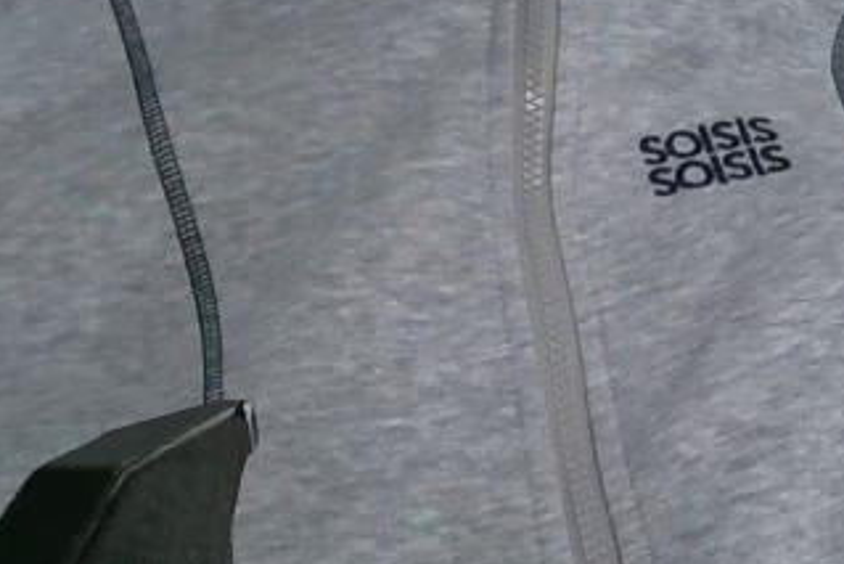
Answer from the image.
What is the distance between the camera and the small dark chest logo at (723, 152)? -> 30.2 centimetres
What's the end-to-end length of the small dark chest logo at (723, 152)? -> 3.9 centimetres
